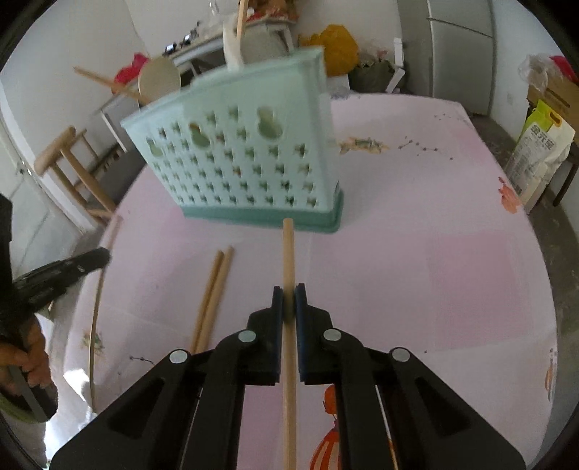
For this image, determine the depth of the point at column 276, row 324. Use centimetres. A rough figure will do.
9
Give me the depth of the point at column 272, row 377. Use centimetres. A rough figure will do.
6
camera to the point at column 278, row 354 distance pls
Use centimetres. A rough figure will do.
7
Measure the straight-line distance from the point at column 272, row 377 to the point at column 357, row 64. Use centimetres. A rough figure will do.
188
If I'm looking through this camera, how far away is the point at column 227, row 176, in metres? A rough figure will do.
0.18
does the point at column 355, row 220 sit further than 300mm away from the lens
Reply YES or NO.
NO
